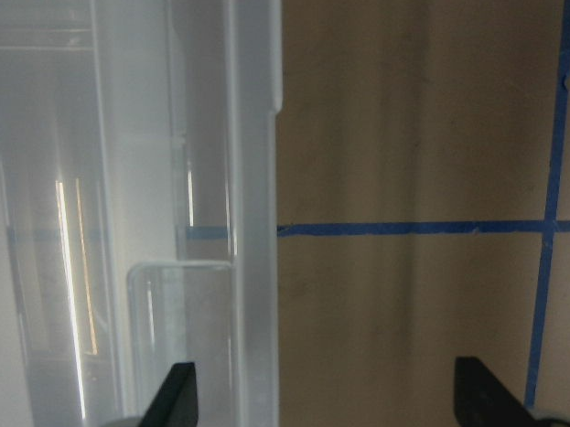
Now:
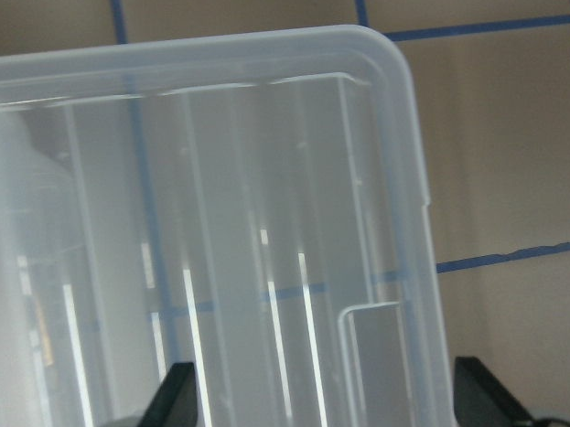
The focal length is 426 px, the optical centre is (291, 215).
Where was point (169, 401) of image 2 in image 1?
on the gripper
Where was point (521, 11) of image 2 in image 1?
out of view
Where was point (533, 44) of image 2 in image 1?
out of view
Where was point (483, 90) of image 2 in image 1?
out of view
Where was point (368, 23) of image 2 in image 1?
out of view
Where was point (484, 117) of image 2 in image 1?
out of view
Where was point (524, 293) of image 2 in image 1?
out of view
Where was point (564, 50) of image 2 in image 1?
out of view
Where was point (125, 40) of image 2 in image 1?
out of view
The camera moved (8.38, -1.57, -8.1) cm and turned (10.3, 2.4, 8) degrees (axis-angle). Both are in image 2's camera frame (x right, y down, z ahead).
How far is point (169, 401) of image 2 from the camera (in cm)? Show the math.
Match in image 1: it moves with the camera, so can't triangulate
Depth by eye ~ 11.8 cm
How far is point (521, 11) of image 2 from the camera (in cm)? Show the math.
Match in image 1: out of view, so can't triangulate
Depth by eye ~ 44.8 cm
